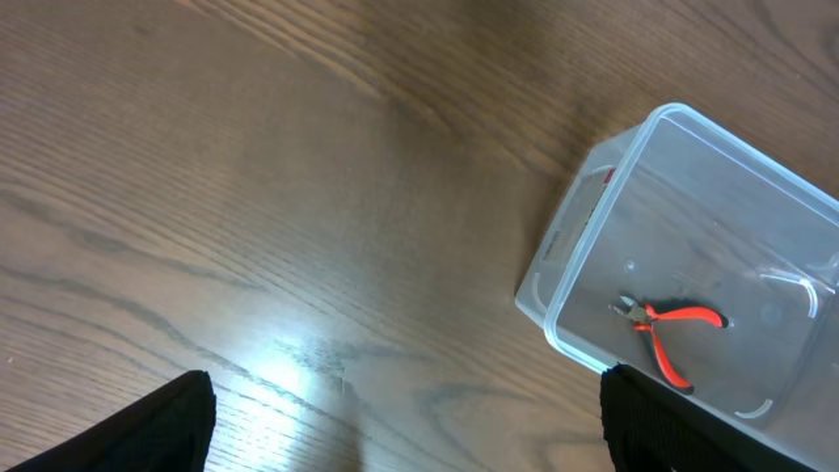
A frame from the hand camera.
Lateral shift needed to align the end effector with the pliers (centimetres)? right 19.7 centimetres
Lateral shift needed to align the end effector with the container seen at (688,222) (centimetres)? right 24.6 centimetres
By how much should the gripper move forward to bring its tips level with the container (centimetres)? ~28.5 centimetres
